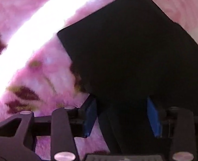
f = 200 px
Find the depth of the black garment at pixel (135, 51). [cm] -> The distance between the lens and the black garment at pixel (135, 51) is 16.7 centimeters.
I'm trying to tell which is farther from the camera, pixel (58, 148) or pixel (132, 71). -> For pixel (58, 148) versus pixel (132, 71), the deeper object is pixel (132, 71).
Which is at a greater distance from the camera, pixel (196, 6) or pixel (112, 49)? -> Measured from the camera, the farther of pixel (196, 6) and pixel (112, 49) is pixel (196, 6).
Pixel (184, 63) — depth (cm)? -> The z-distance from the camera to pixel (184, 63) is 16.8 centimeters.
Measure the straight-line distance from pixel (144, 108) to the black garment at pixel (135, 51). [cm] -> The distance separating pixel (144, 108) and the black garment at pixel (135, 51) is roughly 4.8 centimeters.
Along the viewing direction, how far away is pixel (135, 158) (cm)? -> The camera sees pixel (135, 158) at a depth of 6.4 centimeters.
How far are pixel (58, 148) and pixel (112, 49) from each other (cm)? -> Between pixel (58, 148) and pixel (112, 49), the distance is 11.2 centimeters.
Tell me if pixel (144, 108) is beyond 32 centimeters from the camera. -> No
